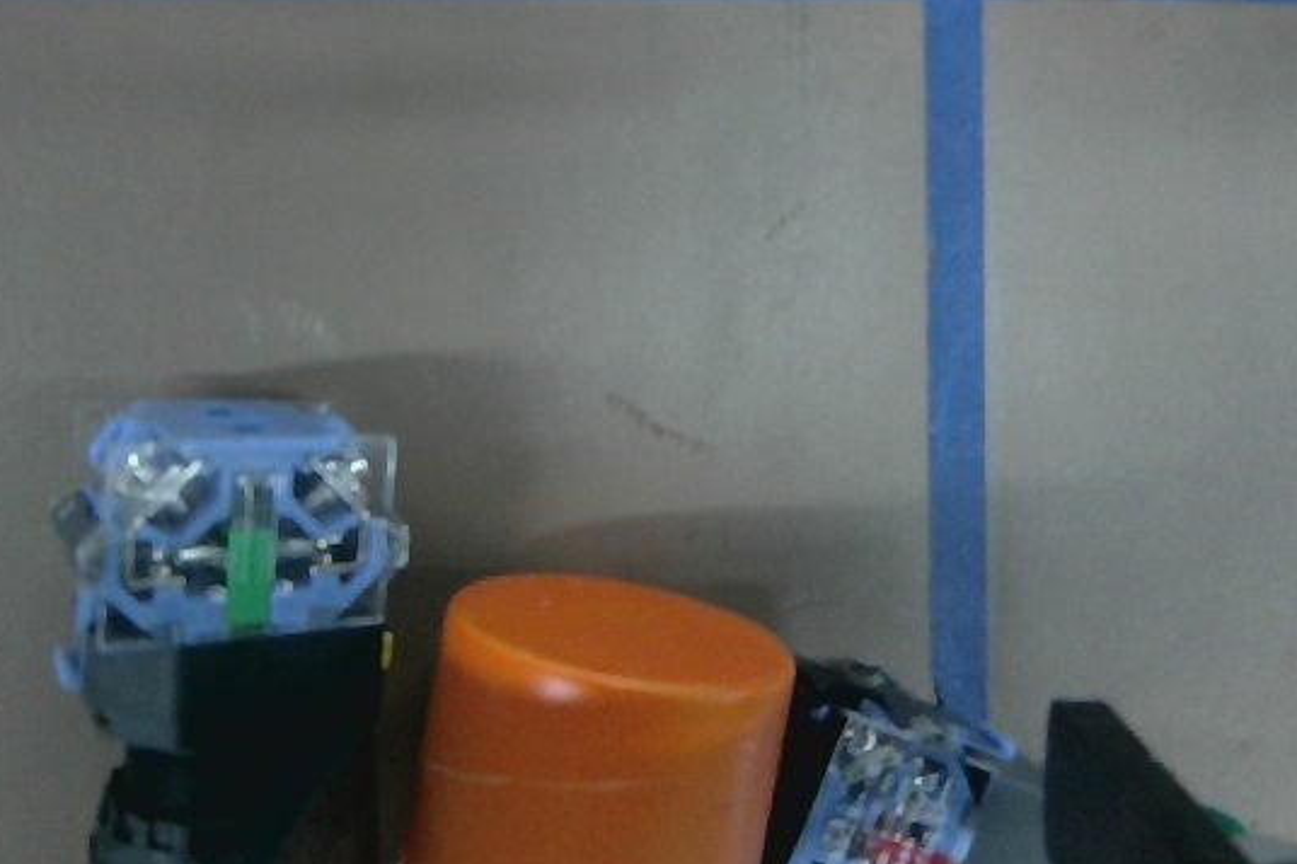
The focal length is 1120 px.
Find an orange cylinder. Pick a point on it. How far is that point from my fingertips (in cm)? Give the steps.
Where the fingertips would meet: pixel (696, 733), depth ≈ 16.0 cm
Orange cylinder: pixel (606, 727), depth ≈ 12.5 cm
Ahead = object depth − fingertip depth = 12.5 − 16.0 = -3.5 cm
Right of the fingertips ≈ -1.3 cm
Down from the fingertips ≈ -1.3 cm
Total distance = √(ahead² + right² + down²) = √((-3.5)² + (-1.3)² + (-1.3)²) = 4.0 cm
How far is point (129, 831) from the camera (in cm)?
12.9
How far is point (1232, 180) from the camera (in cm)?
18.8
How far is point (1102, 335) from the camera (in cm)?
18.5
